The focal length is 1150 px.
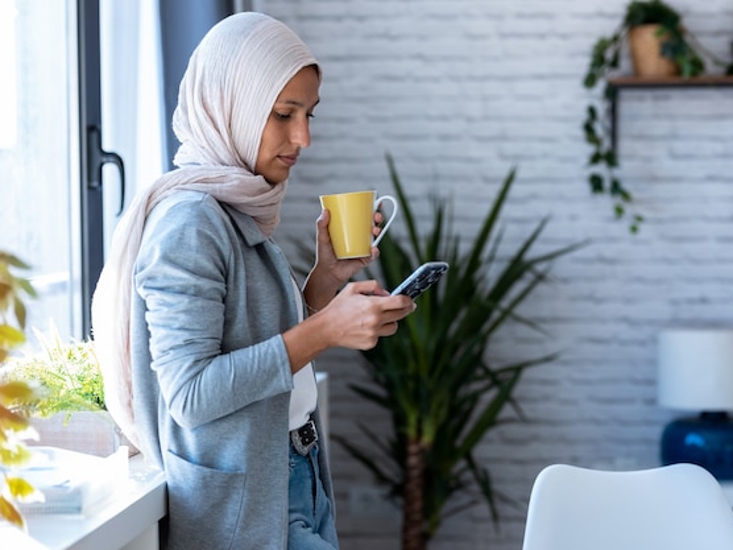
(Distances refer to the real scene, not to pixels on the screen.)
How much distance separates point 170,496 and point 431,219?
2642 mm

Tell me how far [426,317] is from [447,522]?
0.90 meters

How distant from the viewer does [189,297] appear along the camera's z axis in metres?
1.63

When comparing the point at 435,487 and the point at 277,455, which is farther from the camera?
the point at 435,487

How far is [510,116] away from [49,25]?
187 centimetres

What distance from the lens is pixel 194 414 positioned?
1.64m

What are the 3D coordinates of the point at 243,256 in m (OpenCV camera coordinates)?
(-0.19, -0.03, 1.77)

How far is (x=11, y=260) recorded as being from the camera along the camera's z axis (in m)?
0.74

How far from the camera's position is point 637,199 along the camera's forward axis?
425 centimetres

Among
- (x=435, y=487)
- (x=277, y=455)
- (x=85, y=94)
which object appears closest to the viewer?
(x=277, y=455)

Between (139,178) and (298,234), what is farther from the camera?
(298,234)

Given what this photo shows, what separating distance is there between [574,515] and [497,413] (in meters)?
2.12

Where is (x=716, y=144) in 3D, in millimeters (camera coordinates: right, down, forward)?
(1286, -479, 4217)

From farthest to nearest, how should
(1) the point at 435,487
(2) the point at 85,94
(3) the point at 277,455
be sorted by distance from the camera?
(1) the point at 435,487 > (2) the point at 85,94 > (3) the point at 277,455

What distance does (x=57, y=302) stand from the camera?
3.05 metres

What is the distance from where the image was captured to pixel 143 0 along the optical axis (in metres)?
3.21

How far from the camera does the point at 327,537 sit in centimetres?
189

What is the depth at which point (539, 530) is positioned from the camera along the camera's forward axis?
1.84m

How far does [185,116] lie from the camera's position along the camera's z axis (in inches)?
73.6

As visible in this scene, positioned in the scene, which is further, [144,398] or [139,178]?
[139,178]

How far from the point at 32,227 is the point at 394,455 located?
1.64m

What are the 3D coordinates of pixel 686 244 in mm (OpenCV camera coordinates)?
(1180, -112, 4238)

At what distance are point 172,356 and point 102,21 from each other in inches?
69.4
